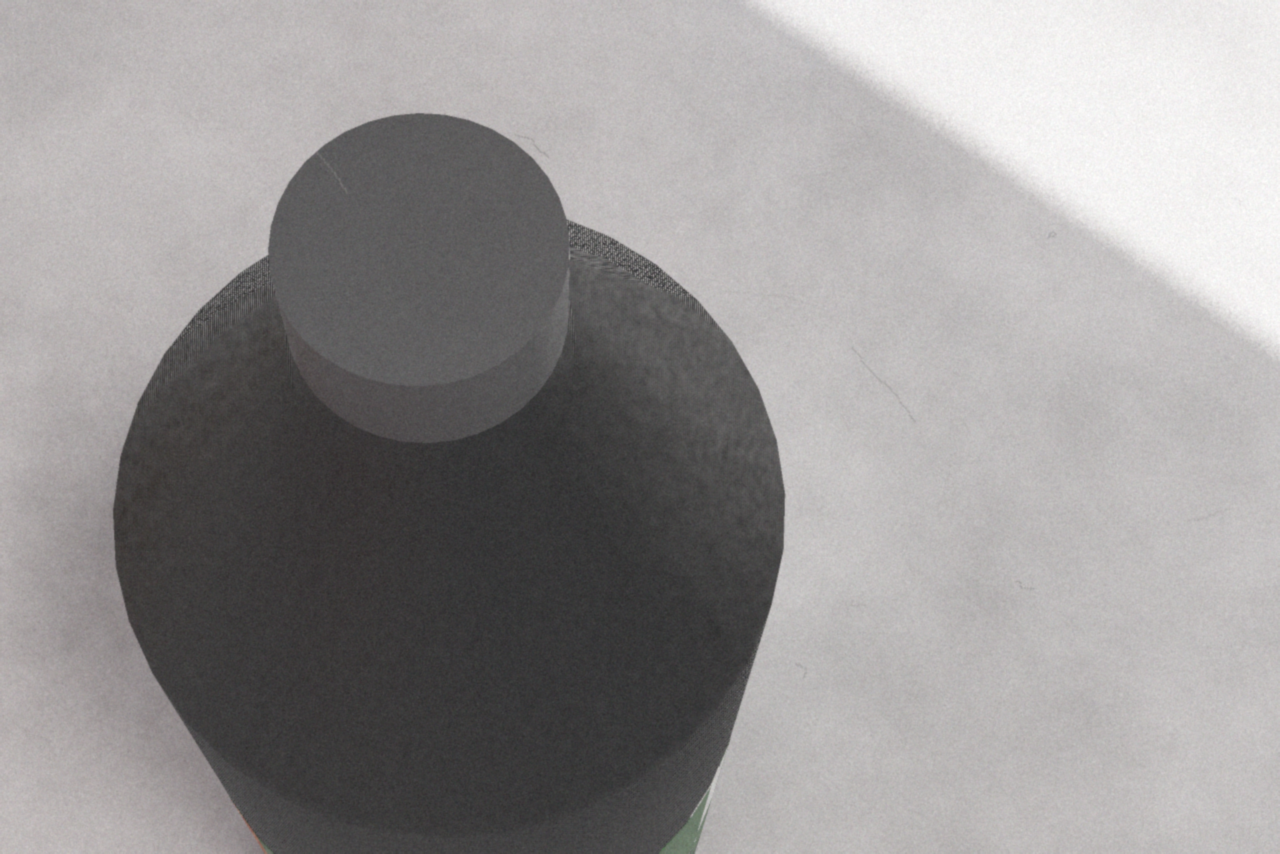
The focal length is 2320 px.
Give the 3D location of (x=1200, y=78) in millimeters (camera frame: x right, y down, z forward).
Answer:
(144, -90, 598)

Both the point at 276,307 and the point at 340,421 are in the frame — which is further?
the point at 276,307

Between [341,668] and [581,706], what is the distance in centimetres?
3.0

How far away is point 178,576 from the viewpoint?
0.284m

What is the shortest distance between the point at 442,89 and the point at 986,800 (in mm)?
222

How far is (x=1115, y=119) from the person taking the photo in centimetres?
59.3

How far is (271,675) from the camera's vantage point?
0.911 feet

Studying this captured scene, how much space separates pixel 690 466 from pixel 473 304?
0.058 meters

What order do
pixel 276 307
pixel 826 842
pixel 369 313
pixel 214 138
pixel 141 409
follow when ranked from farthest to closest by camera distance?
1. pixel 214 138
2. pixel 826 842
3. pixel 141 409
4. pixel 276 307
5. pixel 369 313

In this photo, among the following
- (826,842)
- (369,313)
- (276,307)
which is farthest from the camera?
(826,842)

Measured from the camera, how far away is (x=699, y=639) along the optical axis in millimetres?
289

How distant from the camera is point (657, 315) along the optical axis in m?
0.288

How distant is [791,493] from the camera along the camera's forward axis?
554 mm

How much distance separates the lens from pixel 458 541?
0.256 meters

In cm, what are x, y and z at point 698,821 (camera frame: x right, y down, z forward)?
(1.0, 6.7, 39.4)

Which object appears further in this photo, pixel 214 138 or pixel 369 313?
pixel 214 138

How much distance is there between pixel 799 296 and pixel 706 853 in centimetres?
13.9

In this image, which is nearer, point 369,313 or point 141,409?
point 369,313

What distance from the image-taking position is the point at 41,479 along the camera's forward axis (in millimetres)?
548

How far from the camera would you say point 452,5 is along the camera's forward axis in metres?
0.598

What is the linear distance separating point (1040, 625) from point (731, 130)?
0.483 feet

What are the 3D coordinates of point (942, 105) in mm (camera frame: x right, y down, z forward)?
(77, -82, 593)

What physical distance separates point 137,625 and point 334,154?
0.087 metres
